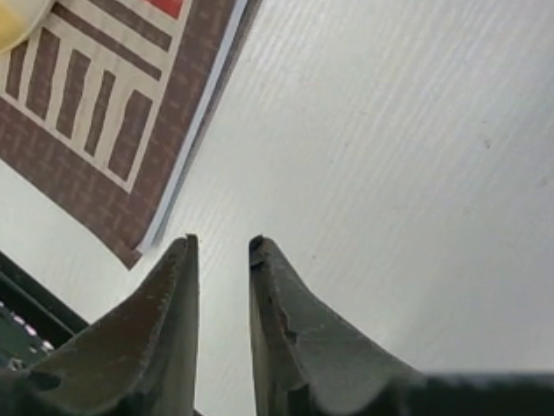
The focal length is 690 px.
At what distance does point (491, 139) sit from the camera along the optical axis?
27.5 cm

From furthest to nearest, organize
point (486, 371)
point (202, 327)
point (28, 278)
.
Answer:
point (28, 278) > point (202, 327) > point (486, 371)

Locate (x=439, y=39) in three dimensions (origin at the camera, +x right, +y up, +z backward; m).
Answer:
(0.063, 0.066, -0.267)

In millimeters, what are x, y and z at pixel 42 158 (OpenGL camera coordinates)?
(-139, 29, -398)

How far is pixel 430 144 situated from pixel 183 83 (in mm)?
122

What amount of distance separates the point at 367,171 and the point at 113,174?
0.150 meters

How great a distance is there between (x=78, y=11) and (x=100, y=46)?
0.070ft

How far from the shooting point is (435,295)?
31.8 cm

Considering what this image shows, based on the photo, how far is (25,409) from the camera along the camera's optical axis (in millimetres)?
36

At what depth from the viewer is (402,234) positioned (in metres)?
0.312

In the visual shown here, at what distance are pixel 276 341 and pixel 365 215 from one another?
0.229 meters

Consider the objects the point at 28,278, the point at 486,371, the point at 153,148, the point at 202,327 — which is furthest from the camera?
the point at 28,278

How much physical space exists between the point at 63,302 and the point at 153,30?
21.8 centimetres

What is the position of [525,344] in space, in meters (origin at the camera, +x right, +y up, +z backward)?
(0.107, -0.059, -0.308)

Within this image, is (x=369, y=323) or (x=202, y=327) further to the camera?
(x=202, y=327)

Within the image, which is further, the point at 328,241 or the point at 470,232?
the point at 328,241

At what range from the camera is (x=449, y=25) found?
0.263m

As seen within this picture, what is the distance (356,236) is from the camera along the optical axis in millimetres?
323

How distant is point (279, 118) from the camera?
0.316 meters

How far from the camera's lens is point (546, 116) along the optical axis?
262 millimetres

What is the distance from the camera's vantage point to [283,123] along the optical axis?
316 millimetres

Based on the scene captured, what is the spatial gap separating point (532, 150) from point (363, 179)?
7.2 cm

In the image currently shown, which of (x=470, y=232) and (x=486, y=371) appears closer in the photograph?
(x=470, y=232)
